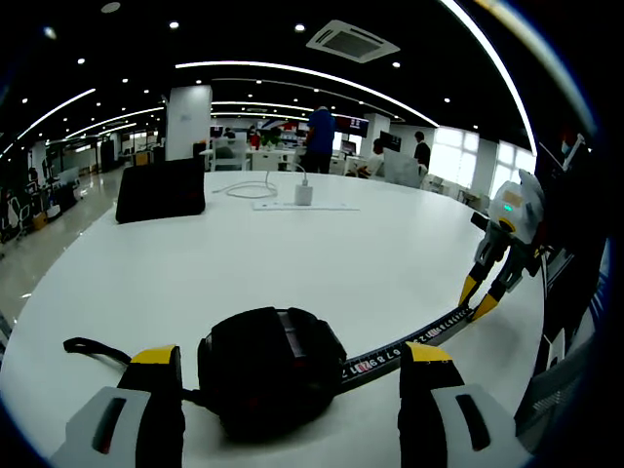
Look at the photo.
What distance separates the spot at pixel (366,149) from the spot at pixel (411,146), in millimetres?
1529 millimetres
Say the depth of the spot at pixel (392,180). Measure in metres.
1.456 metres
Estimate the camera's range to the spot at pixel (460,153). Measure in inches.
153.0 inches
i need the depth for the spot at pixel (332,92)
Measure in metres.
4.050 metres
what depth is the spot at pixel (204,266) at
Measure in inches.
10.3 inches
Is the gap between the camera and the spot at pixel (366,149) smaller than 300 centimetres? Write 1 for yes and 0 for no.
0
